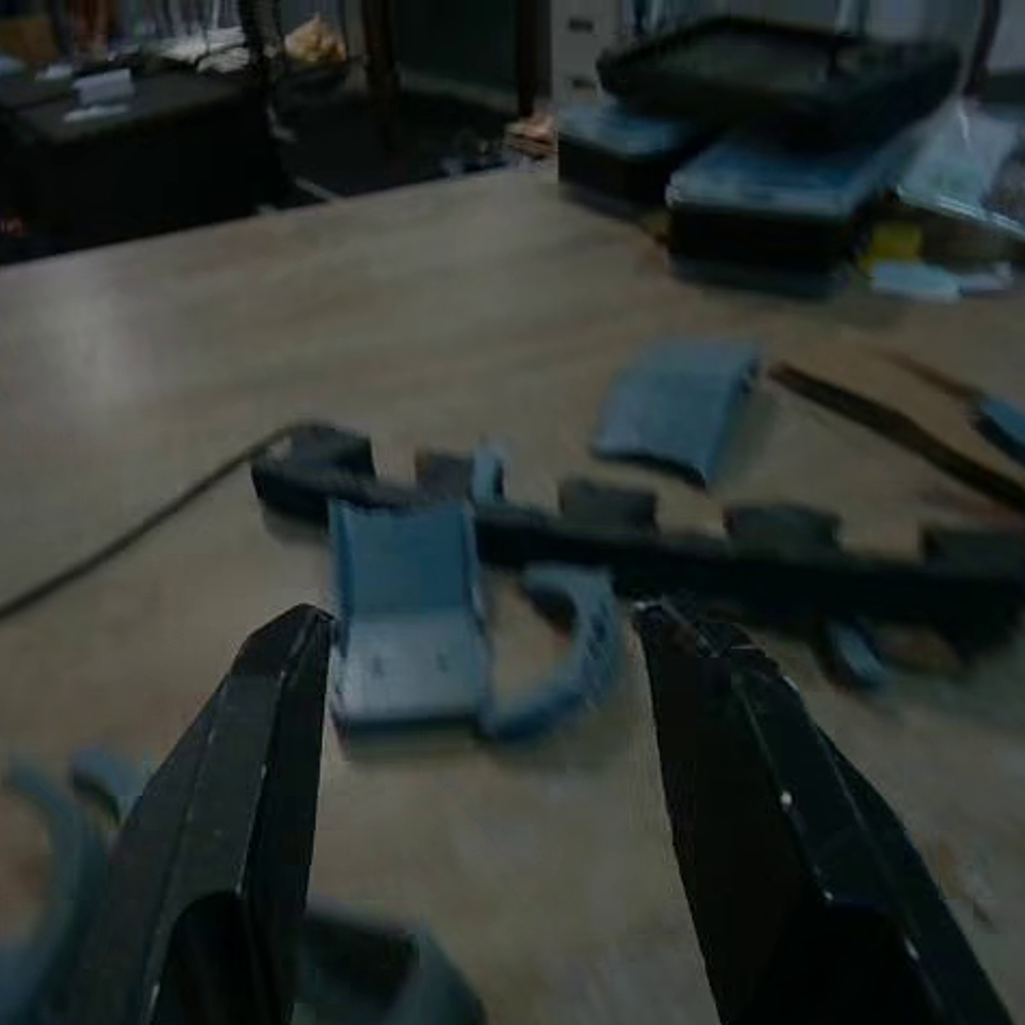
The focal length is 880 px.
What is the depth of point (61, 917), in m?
0.175
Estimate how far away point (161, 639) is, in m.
0.287
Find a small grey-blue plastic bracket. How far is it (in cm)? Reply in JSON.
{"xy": [671, 409], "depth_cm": 33.4}
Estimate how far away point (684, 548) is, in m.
0.265
